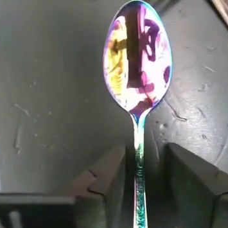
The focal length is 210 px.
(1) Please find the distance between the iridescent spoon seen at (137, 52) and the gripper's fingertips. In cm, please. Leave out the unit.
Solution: 5.0
